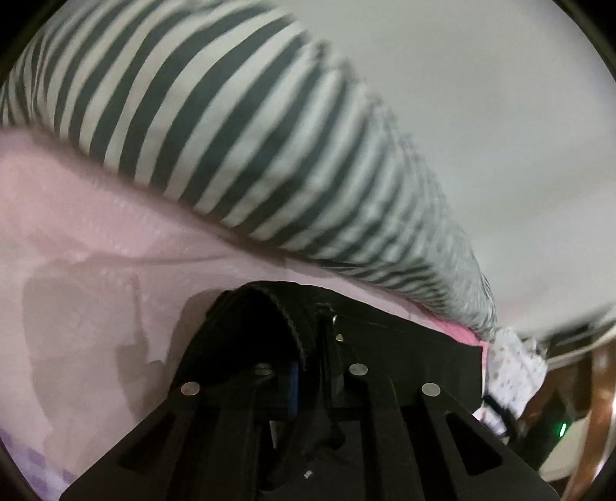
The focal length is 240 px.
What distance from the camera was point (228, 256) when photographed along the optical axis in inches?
6.03

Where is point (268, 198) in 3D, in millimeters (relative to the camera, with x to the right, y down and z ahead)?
(-19, -29, 110)

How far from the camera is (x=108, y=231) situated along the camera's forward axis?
0.101m

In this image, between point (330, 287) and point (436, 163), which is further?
point (436, 163)

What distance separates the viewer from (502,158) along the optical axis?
0.745 feet

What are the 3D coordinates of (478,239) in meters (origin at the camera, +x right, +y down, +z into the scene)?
(0.324, -0.040, 0.372)

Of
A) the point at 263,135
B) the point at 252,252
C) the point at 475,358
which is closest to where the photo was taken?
the point at 263,135

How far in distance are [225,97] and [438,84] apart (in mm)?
239

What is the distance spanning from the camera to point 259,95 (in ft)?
0.268

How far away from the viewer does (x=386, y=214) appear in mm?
133

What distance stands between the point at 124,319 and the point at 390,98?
0.310 m

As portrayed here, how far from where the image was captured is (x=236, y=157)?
0.091m

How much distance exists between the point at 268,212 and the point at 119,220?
0.092m

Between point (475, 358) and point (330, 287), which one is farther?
point (475, 358)

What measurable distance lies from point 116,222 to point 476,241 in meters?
0.516

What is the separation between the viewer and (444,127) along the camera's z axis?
0.223 metres

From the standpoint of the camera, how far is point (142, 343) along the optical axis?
0.343 ft

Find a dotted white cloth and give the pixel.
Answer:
(516, 365)
